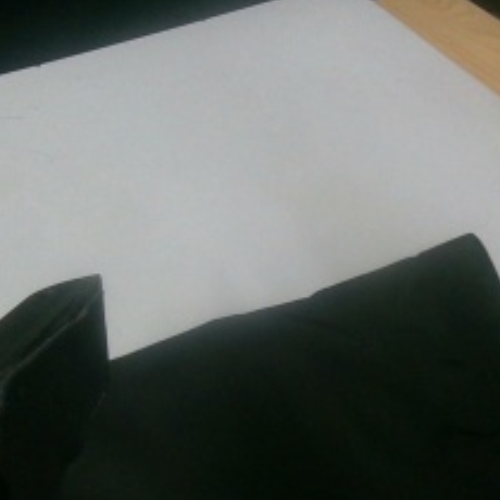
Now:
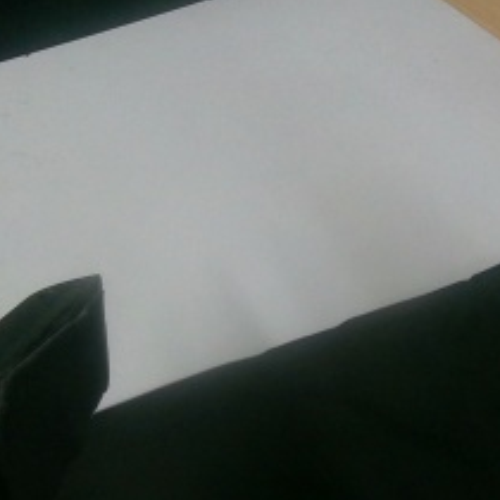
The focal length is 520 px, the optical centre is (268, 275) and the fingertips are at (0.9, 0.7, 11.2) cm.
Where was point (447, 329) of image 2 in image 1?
[396, 297]
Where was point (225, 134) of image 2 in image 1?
[214, 139]
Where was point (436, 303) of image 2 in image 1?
[389, 277]
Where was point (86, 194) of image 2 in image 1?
[94, 187]
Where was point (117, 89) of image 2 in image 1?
[121, 97]
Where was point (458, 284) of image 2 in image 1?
[405, 260]
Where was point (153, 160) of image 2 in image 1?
[152, 159]
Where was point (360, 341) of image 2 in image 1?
[325, 307]
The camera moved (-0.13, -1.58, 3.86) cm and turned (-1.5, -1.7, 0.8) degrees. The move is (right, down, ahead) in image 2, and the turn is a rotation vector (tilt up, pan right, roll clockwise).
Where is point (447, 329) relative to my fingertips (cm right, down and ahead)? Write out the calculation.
In image 1: (396, 297)
Lens distortion: small
Without the rotation = (396, 297) rotated by (1.5, 1.7, -0.8) degrees = (413, 282)
Shift in y = 282 - 329 = -47 px
Pixels from centre = 282 - 275 = 7 px
Depth = (focal length * move down - pixels from centre * move ahead) / shift = (520 * (-1.58) - 7 * 3.86) / (-47) = (-821.6 - 27.02) / (-47) = -848.62 / (-47) = 18.1 cm
Right of the camera = (x - centre x) * depth / focal length = (447 - 268) * 18.1 / 520 = 6.2 cm
Down from the camera = (y - centre y) * depth / focal length = (329 - 275) * 18.1 / 520 = 1.9 cm
From the fingertips = (right, down, depth) - fingertips = (6.2, 1.9, 18.1) - (0.9, 0.7, 11.2) = (5.3, 1.2, 6.9) cm
Would closing now pinch that exact spot? no
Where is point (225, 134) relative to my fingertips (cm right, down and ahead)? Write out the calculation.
In image 1: (214, 139)
Lens distortion: small, but the shift is too small to rely on once the turn is undone
Depth ≈ 26.2 cm
Right of the camera = (x - centre x) * depth / focal length = (225 - 268) * 26.2 / 520 = -2.2 cm
Down from the camera = (y - centre y) * depth / focal length = (134 - 275) * 26.2 / 520 = -7.1 cm
From the fingertips = (right, down, depth) - fingertips = (-2.2, -7.1, 26.2) - (0.9, 0.7, 11.2) = (-3.1, -7.8, 15.0) cm
Would closing now pinch that exact spot? no
